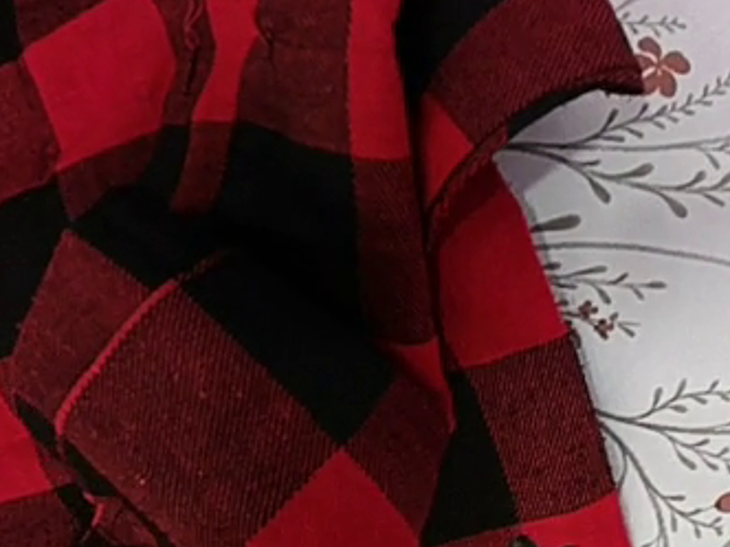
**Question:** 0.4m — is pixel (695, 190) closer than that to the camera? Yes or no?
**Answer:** yes

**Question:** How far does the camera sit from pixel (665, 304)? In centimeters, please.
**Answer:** 16

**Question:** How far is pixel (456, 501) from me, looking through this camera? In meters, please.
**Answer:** 0.17

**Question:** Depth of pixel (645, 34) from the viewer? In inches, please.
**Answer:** 6

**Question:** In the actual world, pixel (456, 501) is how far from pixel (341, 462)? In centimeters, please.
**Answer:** 6

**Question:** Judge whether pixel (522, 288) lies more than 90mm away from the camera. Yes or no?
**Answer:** yes

